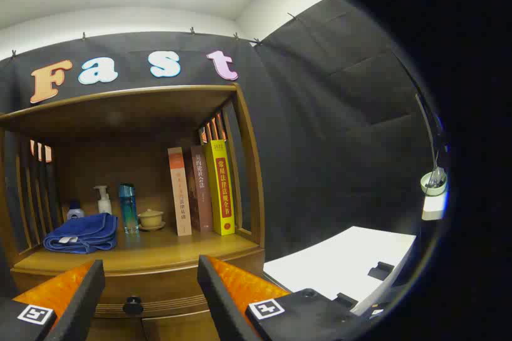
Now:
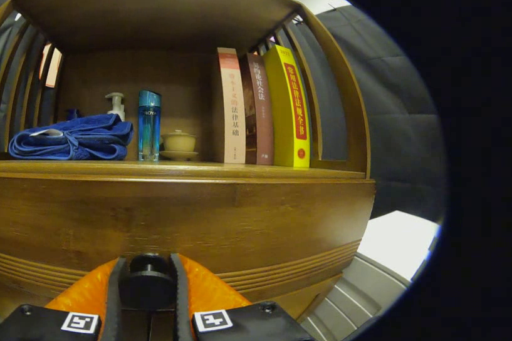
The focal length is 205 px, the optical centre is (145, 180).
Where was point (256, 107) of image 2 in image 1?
[197, 194]
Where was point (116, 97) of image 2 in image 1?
[102, 189]
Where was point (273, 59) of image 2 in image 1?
[209, 153]
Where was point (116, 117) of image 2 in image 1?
[106, 216]
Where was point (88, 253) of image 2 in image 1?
[110, 301]
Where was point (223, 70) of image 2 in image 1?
[171, 170]
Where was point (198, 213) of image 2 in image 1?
[151, 283]
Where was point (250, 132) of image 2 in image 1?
[195, 211]
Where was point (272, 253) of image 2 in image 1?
[193, 294]
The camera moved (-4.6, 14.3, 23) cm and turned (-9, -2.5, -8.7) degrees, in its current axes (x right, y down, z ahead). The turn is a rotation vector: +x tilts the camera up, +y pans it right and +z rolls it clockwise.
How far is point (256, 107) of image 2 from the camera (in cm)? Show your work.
Same point in image 1: (197, 194)
Lens distortion: too large to triangulate
Depth ≈ 33.3 cm
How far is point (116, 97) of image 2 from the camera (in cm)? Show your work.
Same point in image 1: (102, 189)
Lens distortion: too large to triangulate
Depth ≈ 47.6 cm
